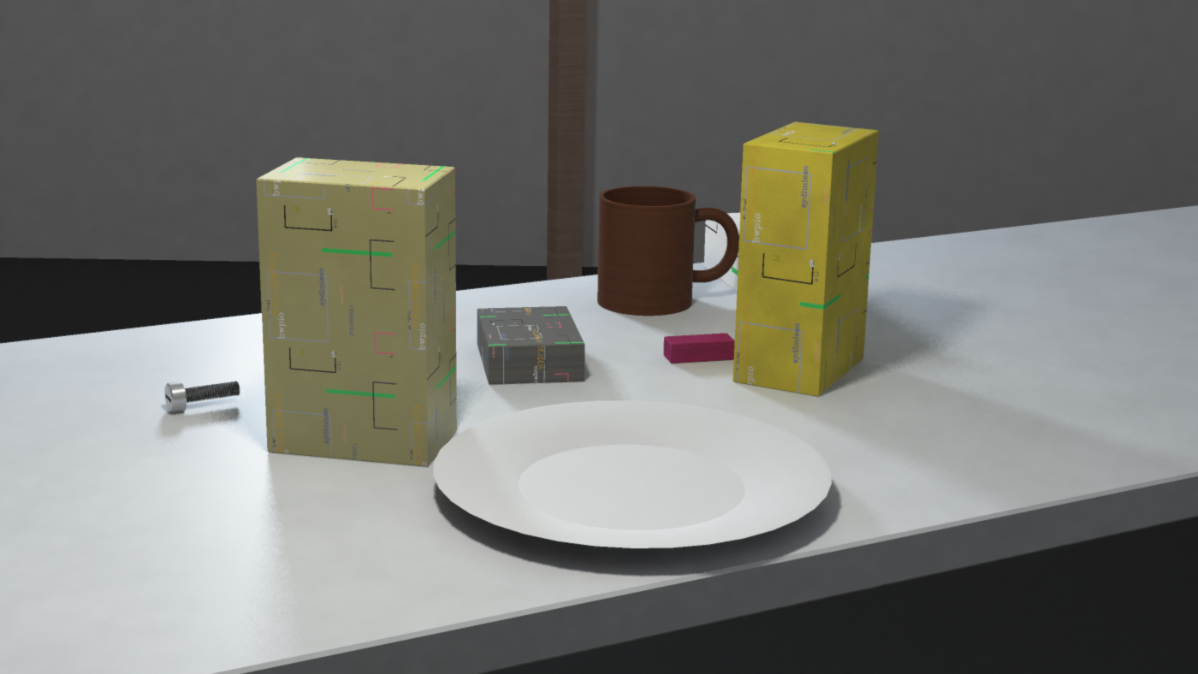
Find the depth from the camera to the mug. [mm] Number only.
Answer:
1312
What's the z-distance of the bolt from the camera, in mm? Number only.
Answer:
1105
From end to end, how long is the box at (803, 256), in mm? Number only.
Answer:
182
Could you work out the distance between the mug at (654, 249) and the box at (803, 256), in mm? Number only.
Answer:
202
